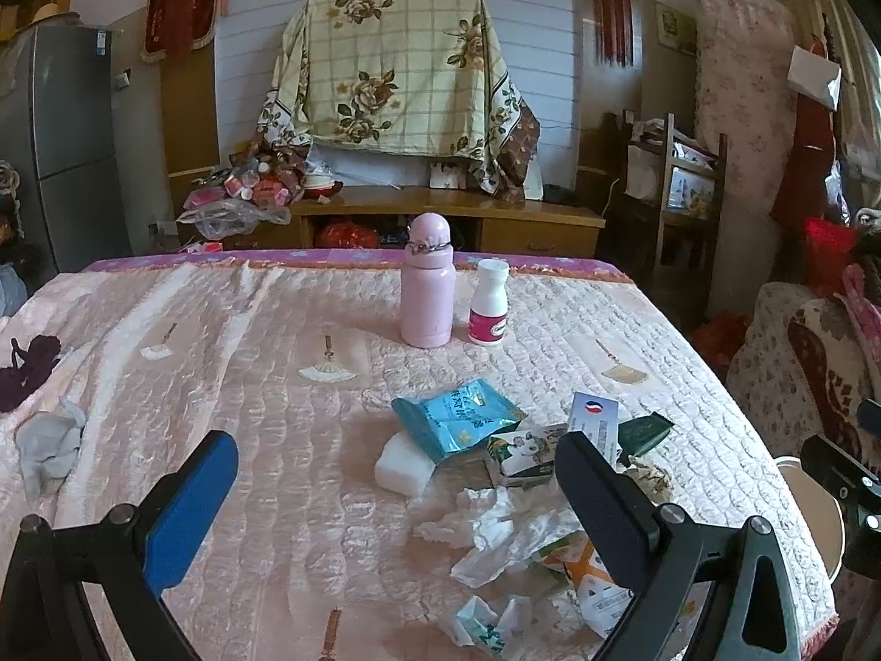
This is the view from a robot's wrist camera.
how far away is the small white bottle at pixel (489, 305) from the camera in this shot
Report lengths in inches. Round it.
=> 18 inches
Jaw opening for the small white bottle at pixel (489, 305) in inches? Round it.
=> 2 inches
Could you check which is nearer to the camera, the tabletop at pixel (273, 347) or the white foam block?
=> the white foam block
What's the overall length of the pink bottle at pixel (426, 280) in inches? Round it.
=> 7 inches
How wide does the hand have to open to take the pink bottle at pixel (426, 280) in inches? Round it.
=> 3 inches
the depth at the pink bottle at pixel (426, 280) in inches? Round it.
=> 17 inches
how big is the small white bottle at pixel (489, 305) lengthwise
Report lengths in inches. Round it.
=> 4 inches
